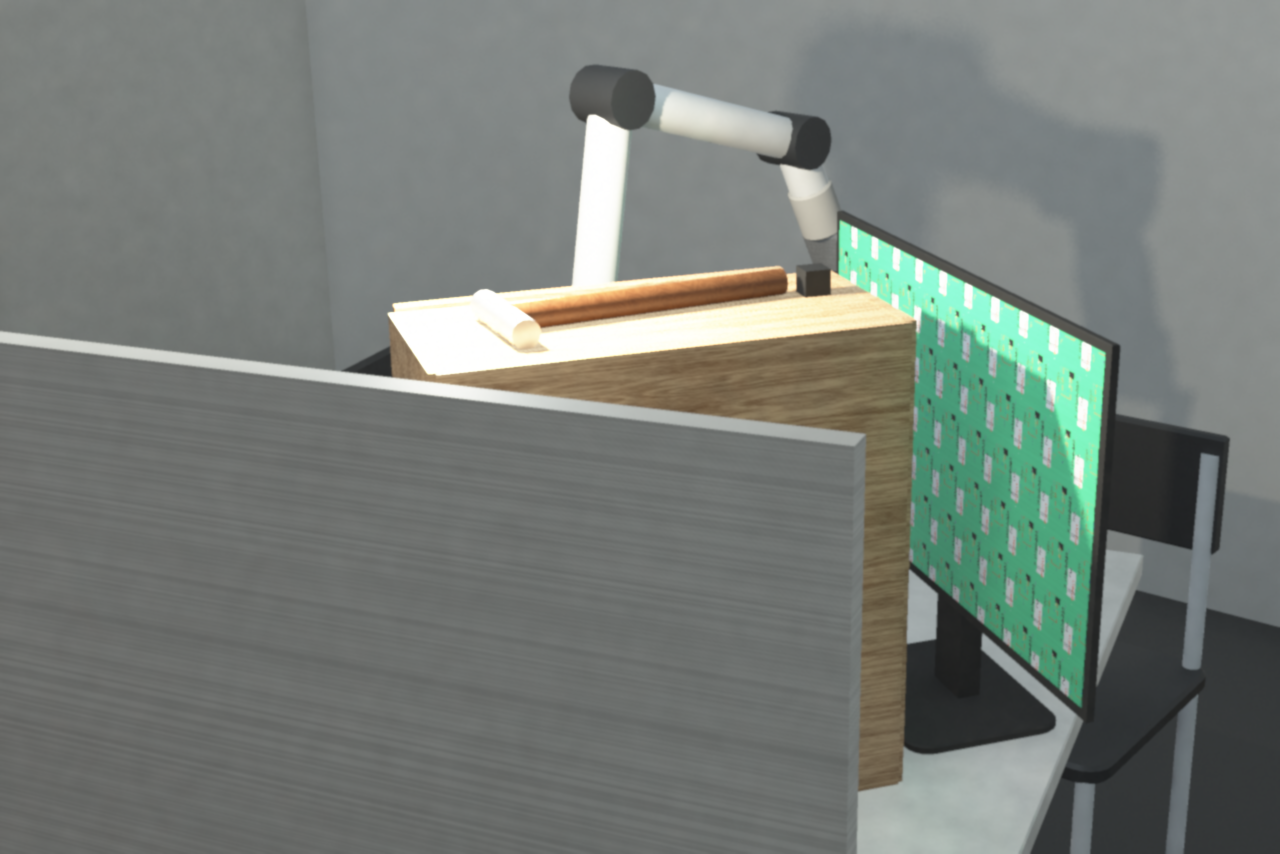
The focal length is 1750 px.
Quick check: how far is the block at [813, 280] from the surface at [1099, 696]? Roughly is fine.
It's about 1.3 meters.
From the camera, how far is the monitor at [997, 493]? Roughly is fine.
Depth: 1.7 meters.
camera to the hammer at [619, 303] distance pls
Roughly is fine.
Its depth is about 1.6 meters.
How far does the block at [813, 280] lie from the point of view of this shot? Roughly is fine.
It's 1.6 meters away.
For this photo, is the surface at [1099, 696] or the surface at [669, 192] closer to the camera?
The surface at [1099, 696] sits closer.
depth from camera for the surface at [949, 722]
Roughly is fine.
1.8 meters, roughly.
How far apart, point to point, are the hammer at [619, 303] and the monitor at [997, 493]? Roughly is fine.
It's about 0.4 meters.
